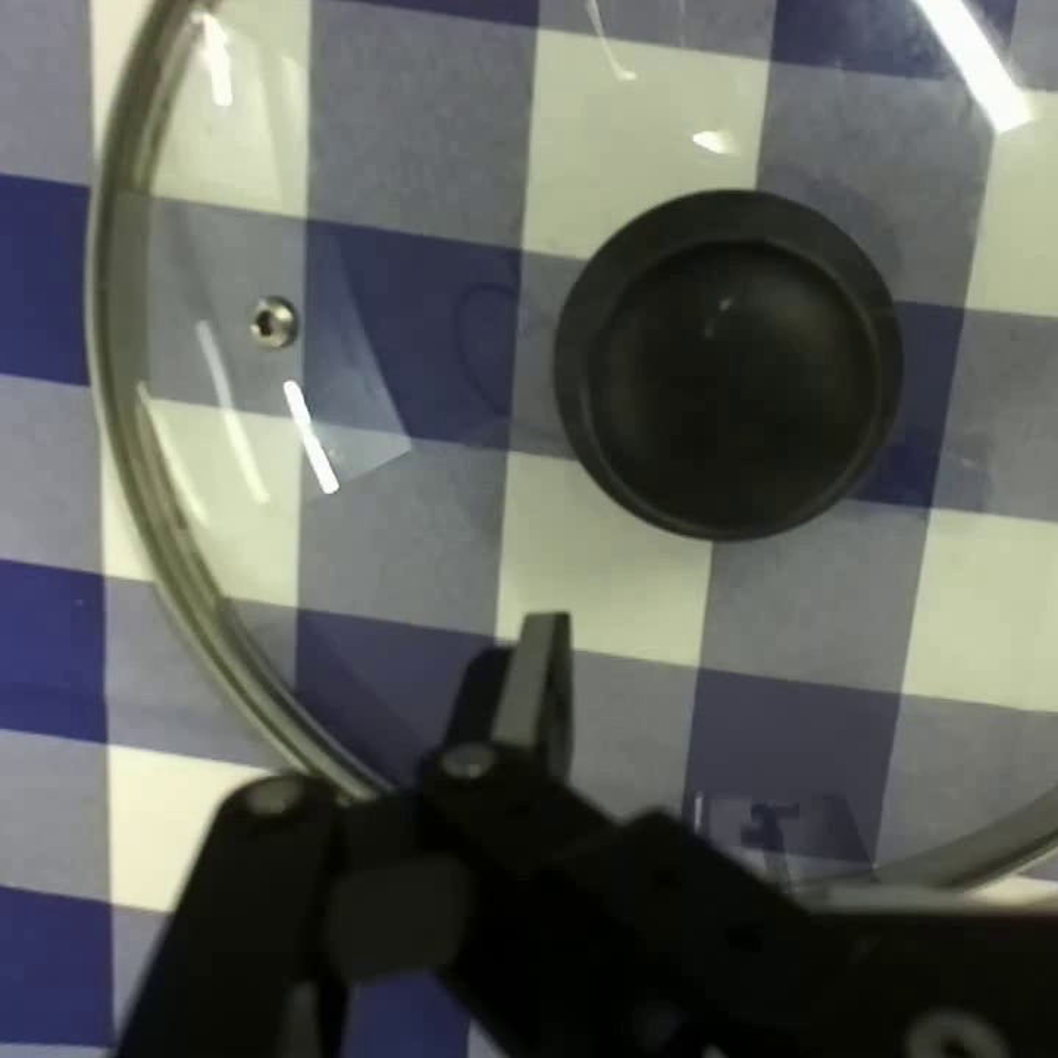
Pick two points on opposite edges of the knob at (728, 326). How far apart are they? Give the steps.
True size ≈ 5.8 cm
Edges: (728, 190), (728, 541)
Size in pixels = 541 - 190 = 351 px
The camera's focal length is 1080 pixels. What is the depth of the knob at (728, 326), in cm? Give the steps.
Depth = focal length × true size / size in pixels = 1080 × 5.8 / 351 = 17.8 cm
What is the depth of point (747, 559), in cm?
22.8
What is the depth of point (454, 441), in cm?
22.6
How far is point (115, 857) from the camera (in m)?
0.253
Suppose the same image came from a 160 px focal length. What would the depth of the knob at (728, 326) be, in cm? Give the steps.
Depth = focal length × true size / size in pixels = 160 × 5.8 / 351 = 2.6 cm
